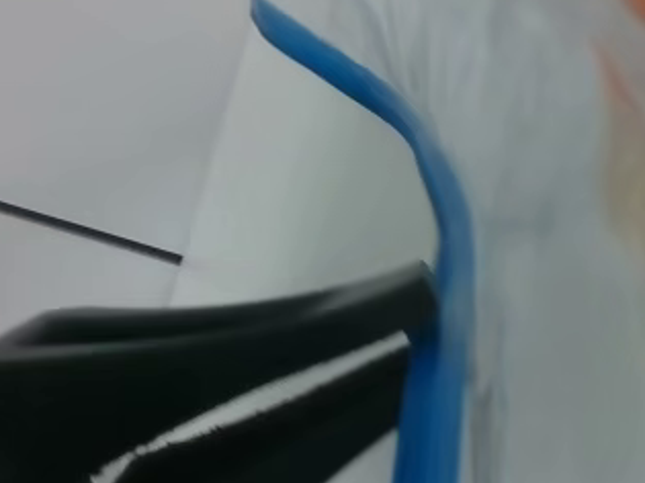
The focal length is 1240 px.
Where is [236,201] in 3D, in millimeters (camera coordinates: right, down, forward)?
(-47, -22, 704)

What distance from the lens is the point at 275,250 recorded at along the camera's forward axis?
0.623m

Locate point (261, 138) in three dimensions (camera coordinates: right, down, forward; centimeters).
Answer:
(-3.3, -5.6, 69.6)

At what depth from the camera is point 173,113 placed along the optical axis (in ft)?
2.608

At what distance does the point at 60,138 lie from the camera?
0.772 metres

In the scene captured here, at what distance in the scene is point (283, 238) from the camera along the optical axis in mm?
615

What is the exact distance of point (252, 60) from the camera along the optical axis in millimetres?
749

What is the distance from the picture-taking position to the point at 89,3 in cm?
76.7

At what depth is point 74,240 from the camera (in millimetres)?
788

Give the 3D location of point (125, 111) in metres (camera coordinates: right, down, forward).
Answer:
(-0.117, -0.078, 0.784)

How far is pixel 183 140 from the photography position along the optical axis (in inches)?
31.45

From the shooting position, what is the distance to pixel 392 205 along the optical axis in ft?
1.670

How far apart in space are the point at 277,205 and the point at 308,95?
0.058 m
